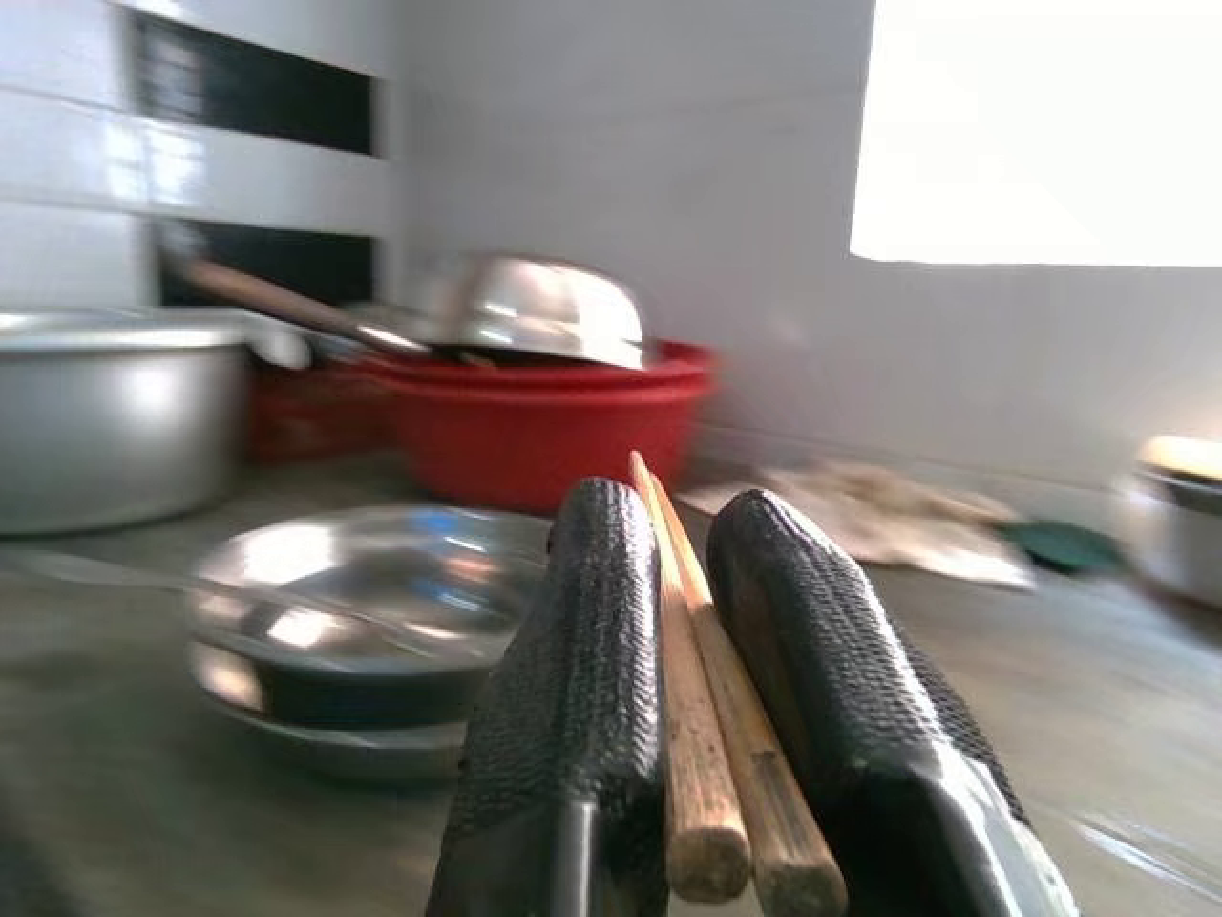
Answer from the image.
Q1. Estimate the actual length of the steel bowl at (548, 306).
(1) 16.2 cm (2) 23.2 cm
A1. (1) 16.2 cm

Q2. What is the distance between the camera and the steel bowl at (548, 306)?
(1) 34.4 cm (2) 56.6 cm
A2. (2) 56.6 cm

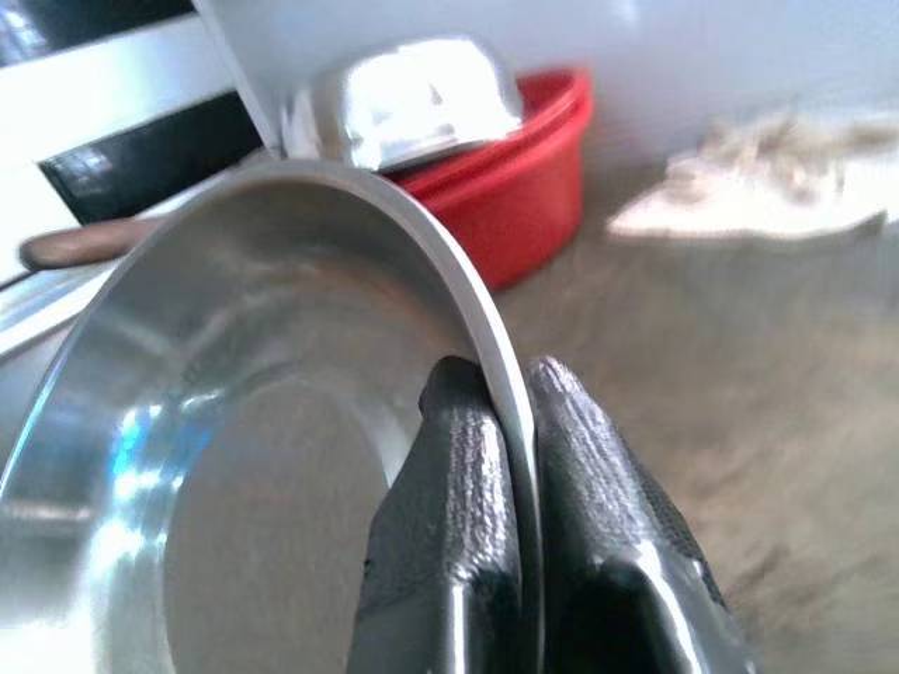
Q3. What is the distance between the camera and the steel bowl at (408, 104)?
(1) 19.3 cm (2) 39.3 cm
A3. (2) 39.3 cm

